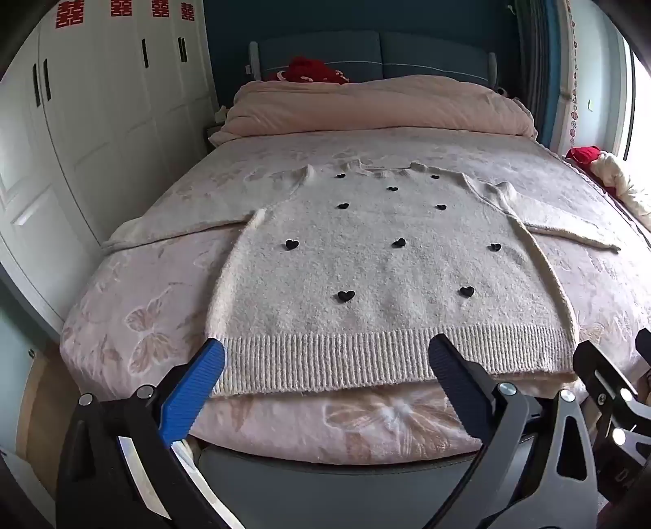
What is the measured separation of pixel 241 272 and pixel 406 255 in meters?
0.23

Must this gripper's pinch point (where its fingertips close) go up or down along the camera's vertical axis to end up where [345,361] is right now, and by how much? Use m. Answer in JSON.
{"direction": "down", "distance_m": 0.057}

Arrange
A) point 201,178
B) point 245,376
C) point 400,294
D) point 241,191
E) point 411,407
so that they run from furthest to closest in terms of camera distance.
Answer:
1. point 201,178
2. point 241,191
3. point 400,294
4. point 245,376
5. point 411,407

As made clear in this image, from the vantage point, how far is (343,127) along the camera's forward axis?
92.5 cm

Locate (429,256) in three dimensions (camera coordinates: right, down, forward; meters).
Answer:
(0.145, -0.013, 0.329)

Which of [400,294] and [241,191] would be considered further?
[241,191]

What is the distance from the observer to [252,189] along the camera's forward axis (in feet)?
1.75

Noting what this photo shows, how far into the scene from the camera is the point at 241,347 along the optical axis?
24.6 cm

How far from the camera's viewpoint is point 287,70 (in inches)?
44.13

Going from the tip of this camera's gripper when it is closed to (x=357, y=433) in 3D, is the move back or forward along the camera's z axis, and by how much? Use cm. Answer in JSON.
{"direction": "forward", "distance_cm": 5.0}

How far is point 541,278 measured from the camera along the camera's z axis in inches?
10.74

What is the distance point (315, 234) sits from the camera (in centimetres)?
38.3

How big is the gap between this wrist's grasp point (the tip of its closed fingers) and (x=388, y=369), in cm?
12.5

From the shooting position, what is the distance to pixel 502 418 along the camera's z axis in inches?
1.84

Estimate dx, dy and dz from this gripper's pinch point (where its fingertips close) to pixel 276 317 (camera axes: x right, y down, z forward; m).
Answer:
(-0.053, 0.023, 0.142)

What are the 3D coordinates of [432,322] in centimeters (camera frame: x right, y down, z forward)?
(11.7, 6.2, 25.0)

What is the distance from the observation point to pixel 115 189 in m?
0.92

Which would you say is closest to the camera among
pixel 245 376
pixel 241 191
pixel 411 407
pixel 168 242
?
pixel 411 407

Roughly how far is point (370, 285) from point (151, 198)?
4.927 feet

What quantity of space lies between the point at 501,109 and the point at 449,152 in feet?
2.90

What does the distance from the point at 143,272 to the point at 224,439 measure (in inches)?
12.66

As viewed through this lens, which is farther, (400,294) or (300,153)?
(300,153)

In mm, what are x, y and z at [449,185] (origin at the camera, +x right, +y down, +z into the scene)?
(277, -177, 490)

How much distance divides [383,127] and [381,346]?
3.205 feet

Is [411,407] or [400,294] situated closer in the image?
[411,407]

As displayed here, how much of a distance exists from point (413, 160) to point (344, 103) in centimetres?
49.5

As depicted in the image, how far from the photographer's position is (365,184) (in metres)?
0.51
